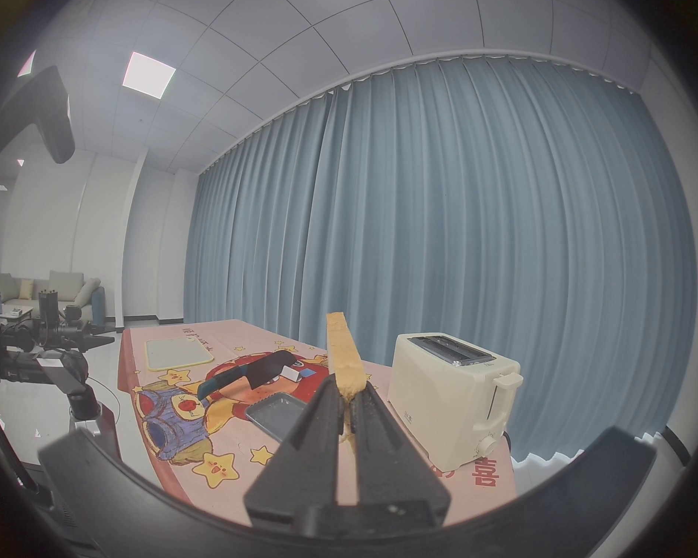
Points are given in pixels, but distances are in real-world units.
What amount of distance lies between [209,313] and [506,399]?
2.959m

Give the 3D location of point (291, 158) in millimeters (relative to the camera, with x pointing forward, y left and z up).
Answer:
(1595, 544, 1138)

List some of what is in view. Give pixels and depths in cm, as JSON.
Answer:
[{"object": "toaster", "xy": [449, 399], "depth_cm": 21.7}, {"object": "bread", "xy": [344, 360], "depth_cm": 9.1}]

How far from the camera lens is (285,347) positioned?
26.35 inches

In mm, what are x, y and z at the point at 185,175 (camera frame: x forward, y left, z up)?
(2732, 3153, 1993)

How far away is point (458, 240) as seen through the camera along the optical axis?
0.938 meters

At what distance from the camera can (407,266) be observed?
1067 millimetres

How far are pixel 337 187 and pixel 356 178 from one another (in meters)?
0.152

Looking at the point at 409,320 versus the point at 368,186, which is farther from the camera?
the point at 368,186

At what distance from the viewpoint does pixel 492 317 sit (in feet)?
2.766

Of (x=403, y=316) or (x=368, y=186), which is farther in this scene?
(x=368, y=186)

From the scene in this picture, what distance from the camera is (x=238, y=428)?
24.9cm

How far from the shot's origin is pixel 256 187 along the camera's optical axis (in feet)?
5.935

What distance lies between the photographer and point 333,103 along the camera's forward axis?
1380mm

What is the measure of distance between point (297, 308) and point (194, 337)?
828 millimetres

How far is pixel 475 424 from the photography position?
189mm

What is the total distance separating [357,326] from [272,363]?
0.784 metres

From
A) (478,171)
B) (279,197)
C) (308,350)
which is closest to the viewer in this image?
(308,350)
